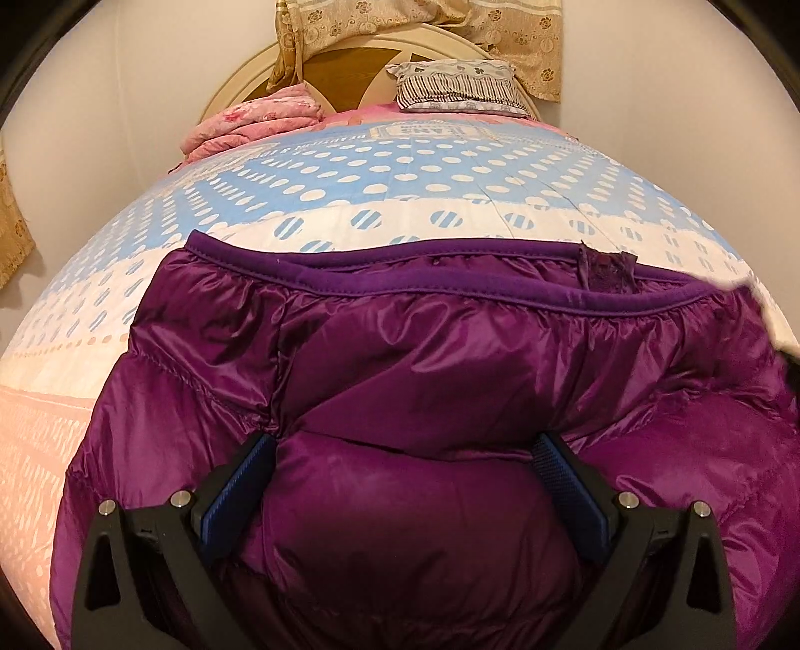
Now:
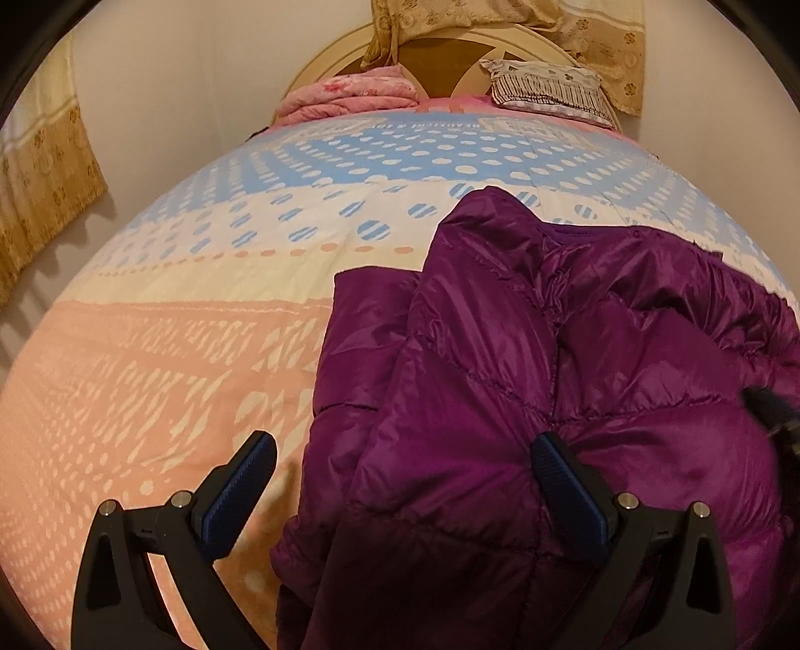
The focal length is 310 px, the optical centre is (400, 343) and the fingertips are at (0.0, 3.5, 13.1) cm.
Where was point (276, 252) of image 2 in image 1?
[112, 338]
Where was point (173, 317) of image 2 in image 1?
[47, 411]
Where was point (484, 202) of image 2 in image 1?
[161, 284]
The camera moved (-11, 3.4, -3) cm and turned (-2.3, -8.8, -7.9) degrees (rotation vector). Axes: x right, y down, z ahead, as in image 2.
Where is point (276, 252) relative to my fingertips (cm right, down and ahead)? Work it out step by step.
Match in image 1: (112, 338)
Lens distortion: too large to triangulate
Depth by eye ≈ 24.1 cm
Right of the camera ≈ -10.6 cm
Down from the camera ≈ -7.8 cm
From the fingertips = (right, down, depth) - fingertips = (-10.6, -7.8, 24.1) - (0.0, 3.5, 13.1) = (-10.6, -11.3, 11.0) cm
Between the fingers? no
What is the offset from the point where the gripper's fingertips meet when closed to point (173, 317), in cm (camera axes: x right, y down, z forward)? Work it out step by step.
Match in image 1: (47, 411)
Lens distortion: too large to triangulate
Depth by eye ≈ 20.0 cm
Right of the camera ≈ -18.4 cm
Down from the camera ≈ -2.1 cm
From the fingertips = (right, down, depth) - fingertips = (-18.4, -2.1, 20.0) - (0.0, 3.5, 13.1) = (-18.4, -5.6, 6.9) cm
Between the fingers? no
